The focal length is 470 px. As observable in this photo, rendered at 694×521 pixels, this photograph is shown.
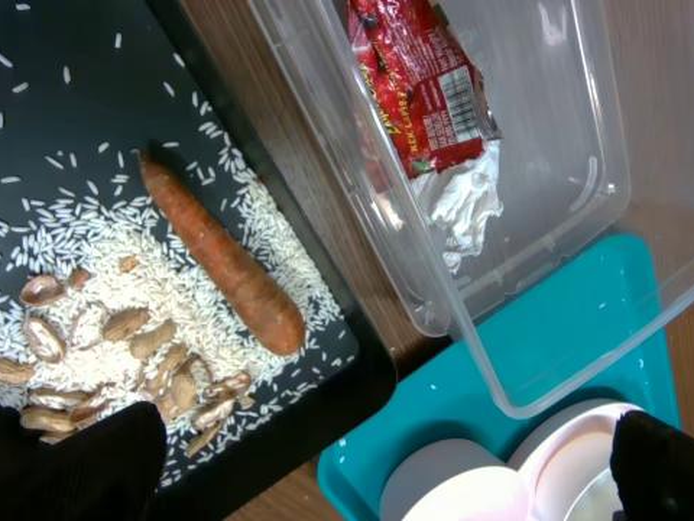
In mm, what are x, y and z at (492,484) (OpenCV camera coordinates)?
(103, 159, 324)

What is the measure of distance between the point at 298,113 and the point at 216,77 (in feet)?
0.143

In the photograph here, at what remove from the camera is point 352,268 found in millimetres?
291

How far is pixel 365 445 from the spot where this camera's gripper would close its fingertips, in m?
0.262

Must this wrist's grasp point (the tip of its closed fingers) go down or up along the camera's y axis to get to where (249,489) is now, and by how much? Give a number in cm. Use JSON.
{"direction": "down", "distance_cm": 10.5}

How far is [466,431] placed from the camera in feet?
1.206

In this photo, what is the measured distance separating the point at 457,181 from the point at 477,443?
0.761 ft

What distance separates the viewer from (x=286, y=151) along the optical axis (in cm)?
25.5

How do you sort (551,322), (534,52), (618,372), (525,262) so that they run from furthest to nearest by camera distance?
(618,372) > (551,322) > (525,262) > (534,52)

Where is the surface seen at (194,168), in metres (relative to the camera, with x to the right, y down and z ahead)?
(-0.075, -0.046, 0.241)

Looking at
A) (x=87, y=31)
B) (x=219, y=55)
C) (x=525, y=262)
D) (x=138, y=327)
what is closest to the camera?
(x=87, y=31)

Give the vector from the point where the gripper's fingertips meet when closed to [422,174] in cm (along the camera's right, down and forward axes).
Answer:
(3.1, -7.8, 14.0)

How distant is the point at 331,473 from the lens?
0.327 metres

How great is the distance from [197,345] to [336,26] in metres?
0.183

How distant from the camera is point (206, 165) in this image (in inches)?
9.53

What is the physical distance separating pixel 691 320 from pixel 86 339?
49.7 cm

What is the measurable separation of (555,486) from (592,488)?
39 millimetres

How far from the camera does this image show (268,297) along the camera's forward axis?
252 mm

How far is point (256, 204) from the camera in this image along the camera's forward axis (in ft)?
0.840

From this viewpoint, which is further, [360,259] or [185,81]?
[360,259]

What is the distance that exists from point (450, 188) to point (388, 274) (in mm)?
80

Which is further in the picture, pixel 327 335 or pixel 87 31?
pixel 327 335

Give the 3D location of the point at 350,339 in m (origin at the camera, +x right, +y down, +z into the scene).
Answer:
(0.003, 0.051, 0.305)

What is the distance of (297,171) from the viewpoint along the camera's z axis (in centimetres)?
26.0

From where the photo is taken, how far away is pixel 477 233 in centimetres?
26.1

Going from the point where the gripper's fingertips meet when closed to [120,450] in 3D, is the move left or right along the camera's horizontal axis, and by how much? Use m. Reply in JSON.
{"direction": "left", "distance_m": 0.047}
